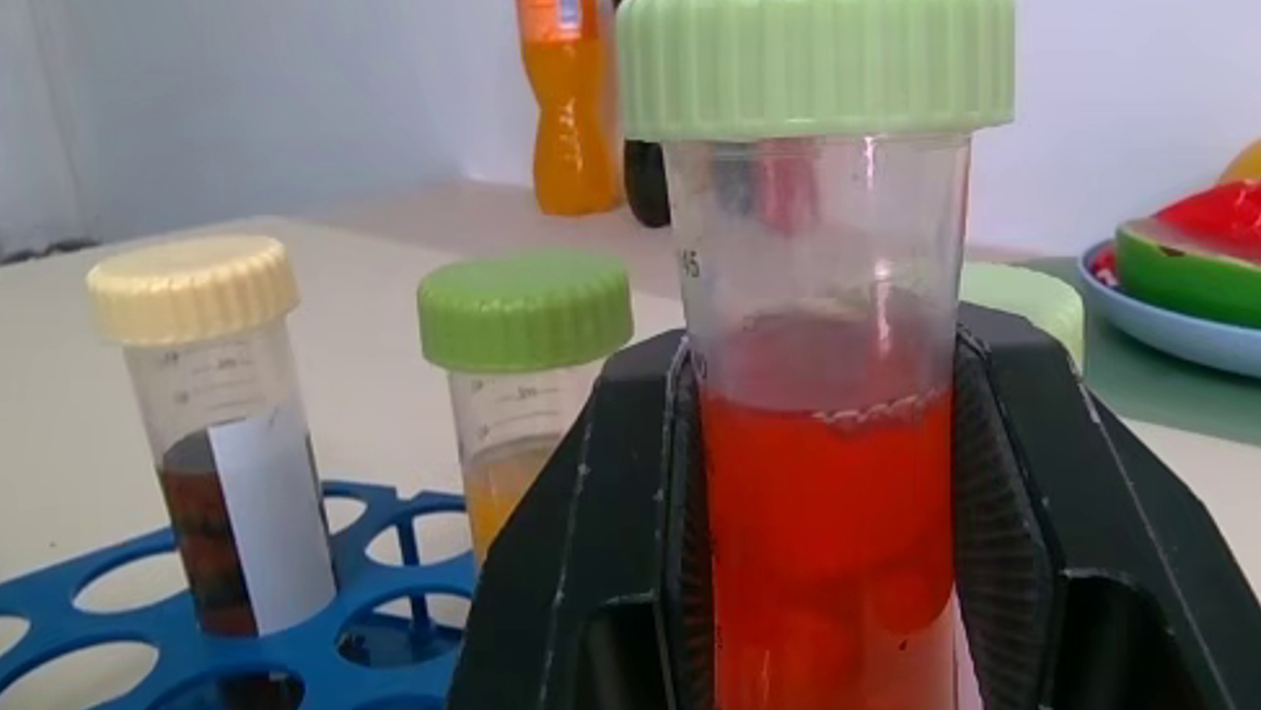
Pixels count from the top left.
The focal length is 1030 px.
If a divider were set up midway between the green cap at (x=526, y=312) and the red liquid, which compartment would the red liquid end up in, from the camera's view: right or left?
right
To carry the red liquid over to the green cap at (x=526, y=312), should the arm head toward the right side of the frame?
no
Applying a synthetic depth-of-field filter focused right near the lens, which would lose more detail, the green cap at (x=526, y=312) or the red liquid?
the green cap
